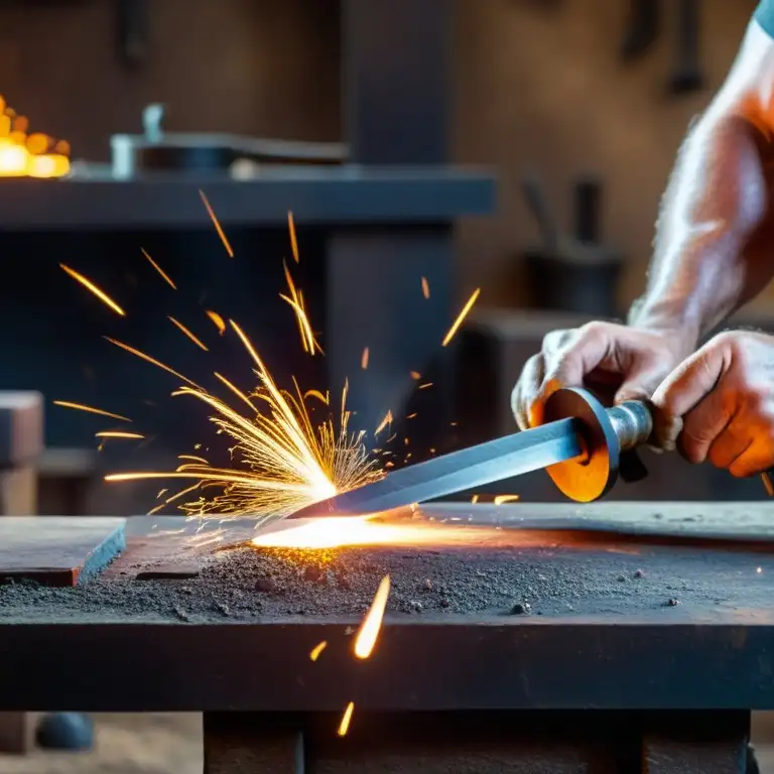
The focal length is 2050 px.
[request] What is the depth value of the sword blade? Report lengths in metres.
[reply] 1.29m.
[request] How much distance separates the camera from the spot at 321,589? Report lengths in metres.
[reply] 1.24m.
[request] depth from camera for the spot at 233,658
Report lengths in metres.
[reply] 1.17m.
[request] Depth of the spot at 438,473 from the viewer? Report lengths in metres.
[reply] 1.29m.
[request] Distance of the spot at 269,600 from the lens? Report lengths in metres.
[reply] 1.22m.
